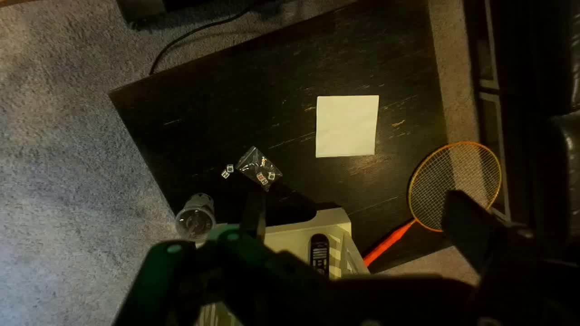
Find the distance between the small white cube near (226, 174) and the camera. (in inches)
35.0 in
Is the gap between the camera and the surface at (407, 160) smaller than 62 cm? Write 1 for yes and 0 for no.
0
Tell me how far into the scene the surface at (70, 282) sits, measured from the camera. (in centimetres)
135.3 cm
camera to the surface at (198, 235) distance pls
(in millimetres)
807 mm
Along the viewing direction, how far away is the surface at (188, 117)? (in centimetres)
82.5 cm
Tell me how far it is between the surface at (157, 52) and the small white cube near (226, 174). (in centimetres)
53.0 cm
